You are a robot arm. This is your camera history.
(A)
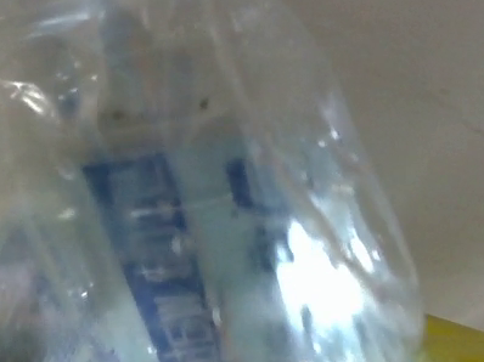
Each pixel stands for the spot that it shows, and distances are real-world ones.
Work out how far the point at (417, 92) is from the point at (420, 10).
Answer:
Roughly 1.4 cm.
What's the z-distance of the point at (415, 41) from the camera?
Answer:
Somewhere near 7.6 cm.
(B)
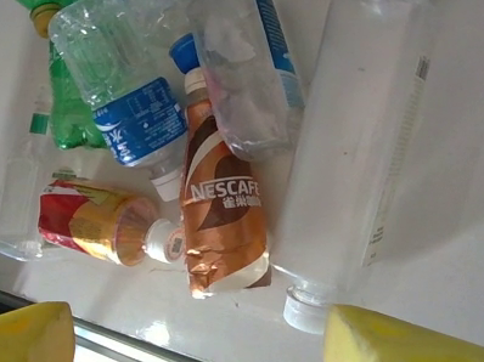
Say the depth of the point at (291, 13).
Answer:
It's about 34.3 cm away.
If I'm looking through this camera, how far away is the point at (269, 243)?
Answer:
Around 34.2 cm.
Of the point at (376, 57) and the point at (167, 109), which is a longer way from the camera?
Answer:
The point at (167, 109) is farther.
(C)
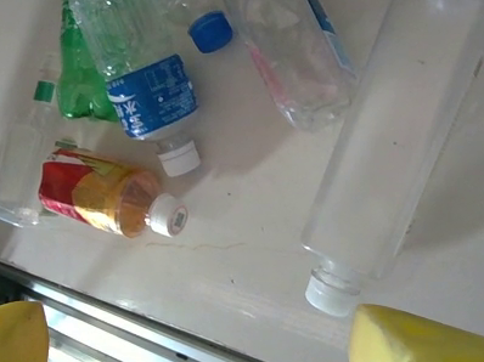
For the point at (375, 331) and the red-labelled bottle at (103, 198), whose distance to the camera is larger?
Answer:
The red-labelled bottle at (103, 198) is deeper.
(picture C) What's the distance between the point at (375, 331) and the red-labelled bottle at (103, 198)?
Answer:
About 31.5 cm apart.
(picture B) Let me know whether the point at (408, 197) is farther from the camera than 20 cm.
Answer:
Yes
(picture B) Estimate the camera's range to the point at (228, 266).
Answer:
31.0 cm, roughly.
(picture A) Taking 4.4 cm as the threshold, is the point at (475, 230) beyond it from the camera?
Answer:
Yes
